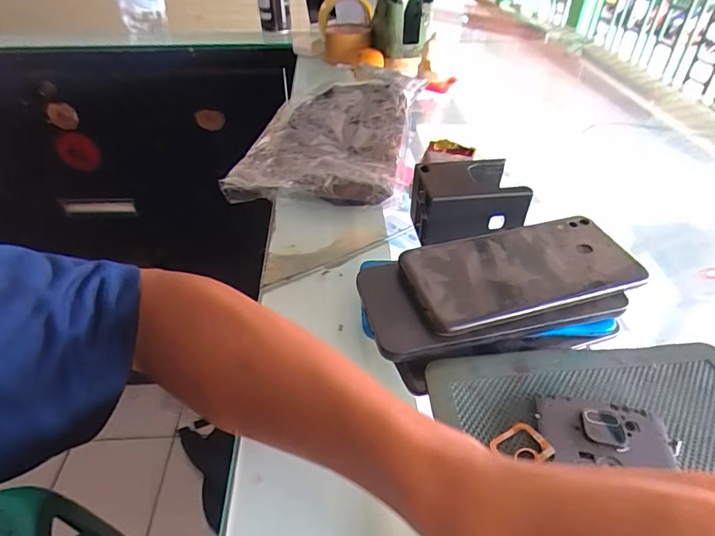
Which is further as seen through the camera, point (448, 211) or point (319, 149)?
point (319, 149)

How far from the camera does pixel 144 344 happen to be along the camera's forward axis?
0.275m

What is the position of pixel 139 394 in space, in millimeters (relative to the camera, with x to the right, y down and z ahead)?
(-678, 392, 1402)

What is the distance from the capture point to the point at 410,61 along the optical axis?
720 millimetres

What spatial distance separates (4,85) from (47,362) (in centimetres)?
103.6

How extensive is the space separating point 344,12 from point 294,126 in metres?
0.450

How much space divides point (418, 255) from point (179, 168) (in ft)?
2.875

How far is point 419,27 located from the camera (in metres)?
0.675

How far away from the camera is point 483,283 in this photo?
285mm

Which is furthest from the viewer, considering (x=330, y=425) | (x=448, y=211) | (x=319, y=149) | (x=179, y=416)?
(x=179, y=416)

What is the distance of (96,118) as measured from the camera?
3.603 ft

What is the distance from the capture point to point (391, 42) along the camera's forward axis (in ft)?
2.449

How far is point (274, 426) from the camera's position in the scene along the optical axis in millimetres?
216

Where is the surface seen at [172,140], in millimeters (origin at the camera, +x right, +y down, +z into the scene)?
(-407, -281, 993)

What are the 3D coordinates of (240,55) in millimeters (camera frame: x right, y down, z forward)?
(-226, -410, 873)

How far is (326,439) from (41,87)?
3.475 feet

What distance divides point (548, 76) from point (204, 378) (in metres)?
1.238

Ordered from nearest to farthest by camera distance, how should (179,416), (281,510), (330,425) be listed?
(330,425) → (281,510) → (179,416)

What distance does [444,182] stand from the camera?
36.8 centimetres

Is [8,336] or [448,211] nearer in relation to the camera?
[8,336]

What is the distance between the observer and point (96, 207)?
1.078 m

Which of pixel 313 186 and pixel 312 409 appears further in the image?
pixel 313 186

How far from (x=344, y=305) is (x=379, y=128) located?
267 millimetres
